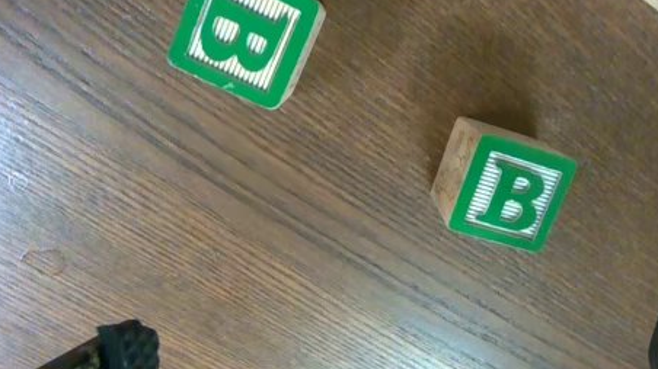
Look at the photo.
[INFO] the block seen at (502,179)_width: 38 millimetres.
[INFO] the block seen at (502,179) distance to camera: 133 millimetres.
